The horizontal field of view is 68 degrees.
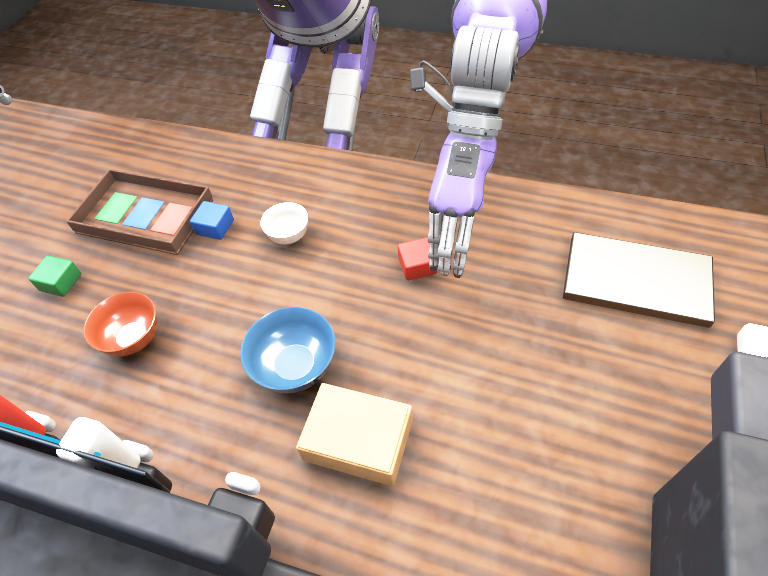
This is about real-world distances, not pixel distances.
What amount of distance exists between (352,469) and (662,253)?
549 mm

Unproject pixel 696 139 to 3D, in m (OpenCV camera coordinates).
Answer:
(1.139, -0.541, 2.086)

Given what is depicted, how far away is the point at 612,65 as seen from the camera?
2380mm

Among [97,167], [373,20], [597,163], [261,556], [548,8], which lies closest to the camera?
[261,556]

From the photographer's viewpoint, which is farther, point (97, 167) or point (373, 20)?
point (373, 20)

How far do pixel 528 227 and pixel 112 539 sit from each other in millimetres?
703

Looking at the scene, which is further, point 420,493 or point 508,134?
point 508,134

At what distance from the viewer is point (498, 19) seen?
0.668m

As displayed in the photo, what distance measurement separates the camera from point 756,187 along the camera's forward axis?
1930mm

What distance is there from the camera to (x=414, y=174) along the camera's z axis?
1006 millimetres

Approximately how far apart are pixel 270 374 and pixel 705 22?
7.712ft

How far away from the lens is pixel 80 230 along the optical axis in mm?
956

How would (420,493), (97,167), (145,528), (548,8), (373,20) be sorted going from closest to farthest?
(145,528), (420,493), (97,167), (373,20), (548,8)

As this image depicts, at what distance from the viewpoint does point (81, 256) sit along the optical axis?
0.942 metres

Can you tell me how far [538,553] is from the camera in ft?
2.089

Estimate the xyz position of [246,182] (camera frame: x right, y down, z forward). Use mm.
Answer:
(-245, -188, 1021)

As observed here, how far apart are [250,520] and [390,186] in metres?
0.600

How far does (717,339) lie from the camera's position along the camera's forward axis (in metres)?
0.778

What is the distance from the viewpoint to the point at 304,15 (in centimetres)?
125.7

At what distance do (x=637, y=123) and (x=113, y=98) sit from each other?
7.061 ft

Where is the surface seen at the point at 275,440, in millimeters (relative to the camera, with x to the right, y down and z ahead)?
(-139, 195, 734)

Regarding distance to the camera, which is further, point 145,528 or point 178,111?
point 178,111

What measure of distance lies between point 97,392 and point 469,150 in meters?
0.595
